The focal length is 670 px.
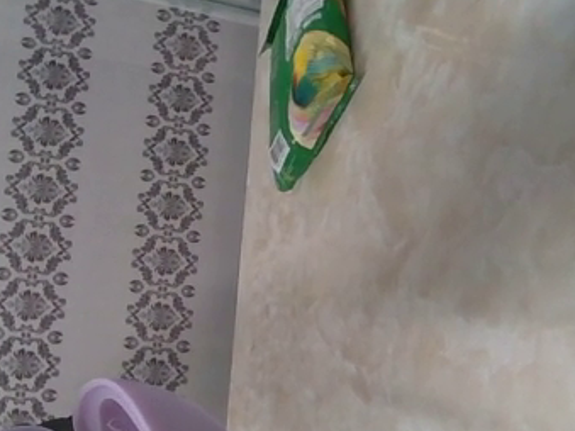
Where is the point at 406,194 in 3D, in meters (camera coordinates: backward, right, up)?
(-0.360, 0.063, 0.011)

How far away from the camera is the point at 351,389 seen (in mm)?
390

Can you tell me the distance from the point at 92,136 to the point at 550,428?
58.9 centimetres

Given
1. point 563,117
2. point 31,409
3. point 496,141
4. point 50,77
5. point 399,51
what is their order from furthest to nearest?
point 50,77 → point 31,409 → point 399,51 → point 496,141 → point 563,117

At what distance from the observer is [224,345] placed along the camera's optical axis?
28.44 inches

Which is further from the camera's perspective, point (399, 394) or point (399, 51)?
point (399, 51)

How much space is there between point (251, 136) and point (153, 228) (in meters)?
0.143

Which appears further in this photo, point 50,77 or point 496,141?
point 50,77

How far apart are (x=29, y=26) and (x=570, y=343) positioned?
64.8 centimetres

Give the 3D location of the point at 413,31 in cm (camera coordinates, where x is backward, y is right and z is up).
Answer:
(-37.9, 6.9, 10.0)

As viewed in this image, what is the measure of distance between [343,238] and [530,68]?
185 millimetres

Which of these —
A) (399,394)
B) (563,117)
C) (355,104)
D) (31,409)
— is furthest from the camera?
(31,409)

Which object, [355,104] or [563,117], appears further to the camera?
[355,104]

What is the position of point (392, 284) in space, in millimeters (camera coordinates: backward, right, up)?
(-360, 57, -37)

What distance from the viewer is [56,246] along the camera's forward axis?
0.684 meters

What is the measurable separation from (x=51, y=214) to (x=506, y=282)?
1.756 ft

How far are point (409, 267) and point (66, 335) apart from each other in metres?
0.448

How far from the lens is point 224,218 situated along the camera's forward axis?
2.441 ft

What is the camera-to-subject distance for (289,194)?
0.556 m

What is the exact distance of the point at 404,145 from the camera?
371 millimetres

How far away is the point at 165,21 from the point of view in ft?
2.480

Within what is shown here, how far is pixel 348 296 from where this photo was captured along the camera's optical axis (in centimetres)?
41.5

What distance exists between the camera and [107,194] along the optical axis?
70.9 cm
